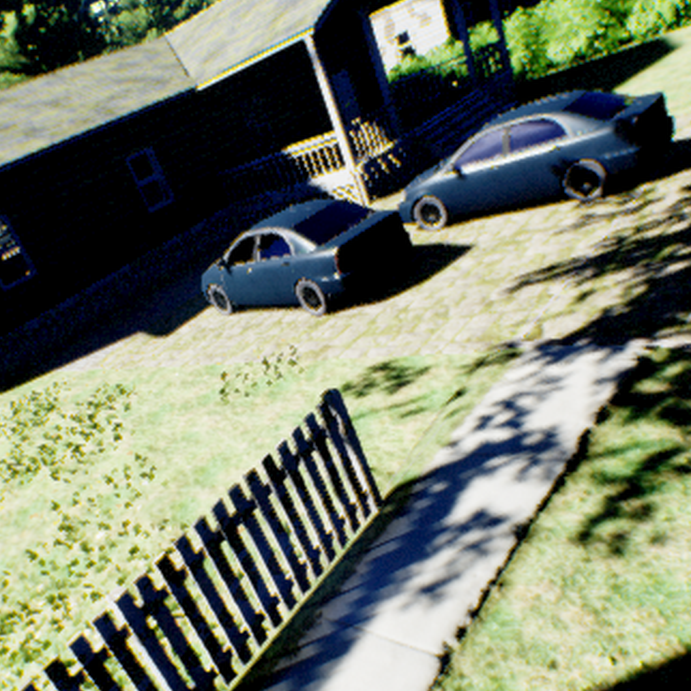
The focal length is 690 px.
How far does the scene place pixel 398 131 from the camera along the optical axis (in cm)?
2048

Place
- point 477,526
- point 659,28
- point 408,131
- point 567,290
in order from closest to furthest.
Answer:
1. point 477,526
2. point 567,290
3. point 408,131
4. point 659,28

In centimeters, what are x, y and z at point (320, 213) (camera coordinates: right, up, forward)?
(-49, 222, 1229)

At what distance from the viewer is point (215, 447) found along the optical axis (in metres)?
8.81

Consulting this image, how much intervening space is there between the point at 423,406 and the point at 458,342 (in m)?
1.57

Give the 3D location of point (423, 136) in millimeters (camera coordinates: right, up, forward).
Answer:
(2193, 6051, 21590)

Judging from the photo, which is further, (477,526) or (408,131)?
(408,131)

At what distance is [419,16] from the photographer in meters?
39.6

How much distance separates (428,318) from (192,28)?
748 inches

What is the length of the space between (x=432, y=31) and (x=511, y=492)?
38291mm

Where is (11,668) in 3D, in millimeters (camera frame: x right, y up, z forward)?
(-3098, -3002, 5791)

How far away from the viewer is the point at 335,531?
583 centimetres

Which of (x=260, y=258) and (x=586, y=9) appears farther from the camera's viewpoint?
(x=586, y=9)

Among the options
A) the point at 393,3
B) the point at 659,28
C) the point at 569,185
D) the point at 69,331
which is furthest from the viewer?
the point at 659,28

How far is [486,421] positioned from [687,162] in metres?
7.98

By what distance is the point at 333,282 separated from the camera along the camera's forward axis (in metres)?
11.5

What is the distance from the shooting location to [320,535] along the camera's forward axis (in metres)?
5.68

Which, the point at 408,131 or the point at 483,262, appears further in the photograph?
the point at 408,131

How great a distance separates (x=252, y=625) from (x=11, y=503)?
240 inches

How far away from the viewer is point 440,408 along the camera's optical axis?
774 cm

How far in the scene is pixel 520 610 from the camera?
461cm

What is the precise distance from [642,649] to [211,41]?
2167cm

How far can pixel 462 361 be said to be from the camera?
864cm
